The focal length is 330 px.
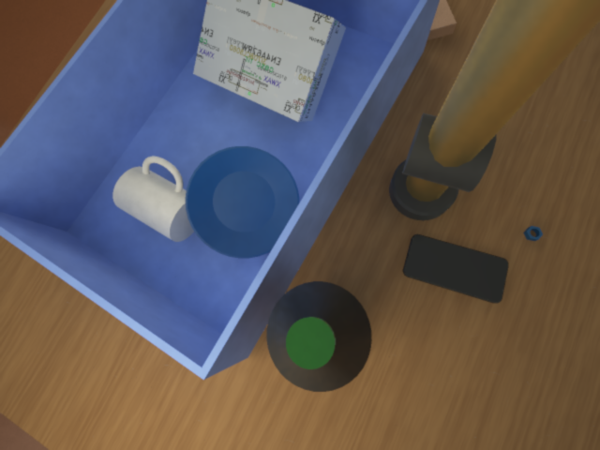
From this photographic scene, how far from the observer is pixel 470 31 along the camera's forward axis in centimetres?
60.0

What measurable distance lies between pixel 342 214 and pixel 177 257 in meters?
0.28

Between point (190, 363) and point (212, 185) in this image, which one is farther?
point (212, 185)

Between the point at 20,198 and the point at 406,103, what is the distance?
624 mm

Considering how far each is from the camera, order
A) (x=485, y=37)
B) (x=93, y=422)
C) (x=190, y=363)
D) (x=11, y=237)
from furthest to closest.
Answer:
(x=93, y=422) → (x=11, y=237) → (x=190, y=363) → (x=485, y=37)

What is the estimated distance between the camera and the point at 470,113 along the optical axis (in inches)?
11.05

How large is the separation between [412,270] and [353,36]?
44.2 centimetres

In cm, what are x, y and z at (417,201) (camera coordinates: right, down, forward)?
(17.5, -3.6, 49.8)

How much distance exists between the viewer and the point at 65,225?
580mm

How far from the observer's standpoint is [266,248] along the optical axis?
527 millimetres

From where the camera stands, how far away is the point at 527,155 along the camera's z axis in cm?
53.2

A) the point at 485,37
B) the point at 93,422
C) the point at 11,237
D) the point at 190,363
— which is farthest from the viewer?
the point at 93,422

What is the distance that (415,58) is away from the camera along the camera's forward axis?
0.56 meters

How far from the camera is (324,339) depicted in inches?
7.99

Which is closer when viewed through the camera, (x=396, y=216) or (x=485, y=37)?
(x=485, y=37)

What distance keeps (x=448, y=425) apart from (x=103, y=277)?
508 millimetres

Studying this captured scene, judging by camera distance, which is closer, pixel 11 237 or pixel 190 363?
pixel 190 363

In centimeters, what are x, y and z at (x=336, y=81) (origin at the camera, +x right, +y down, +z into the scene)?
(6.5, -25.9, 60.3)

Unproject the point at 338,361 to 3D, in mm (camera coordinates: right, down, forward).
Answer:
(27, 96, 235)

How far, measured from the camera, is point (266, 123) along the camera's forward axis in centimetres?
59.8

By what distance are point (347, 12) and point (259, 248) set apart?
450 millimetres

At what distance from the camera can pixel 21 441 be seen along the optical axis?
1378mm

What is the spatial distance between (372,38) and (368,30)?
0.02 meters
